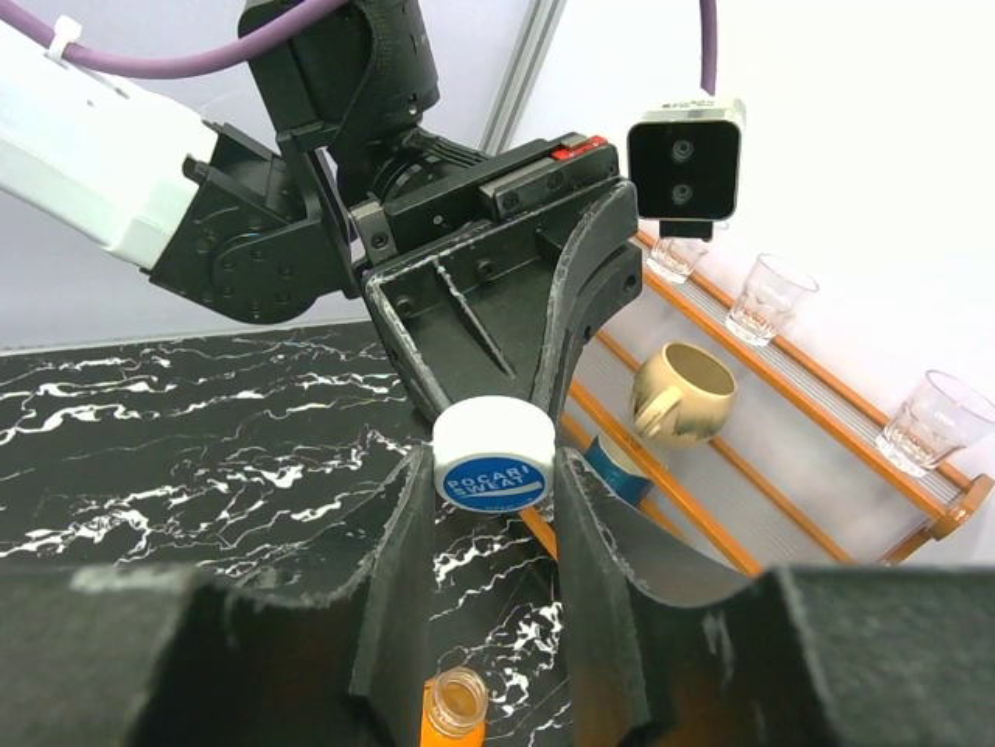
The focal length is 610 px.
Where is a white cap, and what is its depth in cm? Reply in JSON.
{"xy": [492, 442], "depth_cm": 13.4}
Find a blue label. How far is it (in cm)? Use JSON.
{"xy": [488, 483], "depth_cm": 14.0}
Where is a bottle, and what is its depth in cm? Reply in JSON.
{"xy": [454, 716], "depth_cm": 39.1}
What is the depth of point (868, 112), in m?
0.55
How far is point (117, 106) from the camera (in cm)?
23.2
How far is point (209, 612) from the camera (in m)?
0.04
